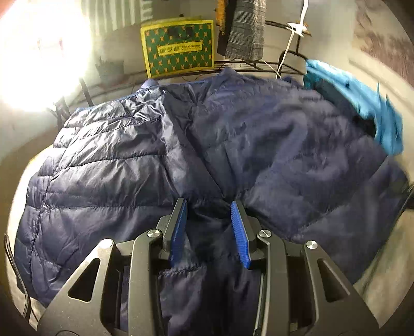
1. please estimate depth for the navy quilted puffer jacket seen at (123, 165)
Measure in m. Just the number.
0.142
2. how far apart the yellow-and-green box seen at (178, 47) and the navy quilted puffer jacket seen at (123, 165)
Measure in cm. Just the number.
67.5
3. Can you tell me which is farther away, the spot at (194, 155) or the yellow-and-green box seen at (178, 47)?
yellow-and-green box seen at (178, 47)
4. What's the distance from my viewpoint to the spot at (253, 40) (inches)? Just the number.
19.6
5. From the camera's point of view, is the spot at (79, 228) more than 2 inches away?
yes
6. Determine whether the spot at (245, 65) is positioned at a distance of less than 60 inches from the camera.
yes
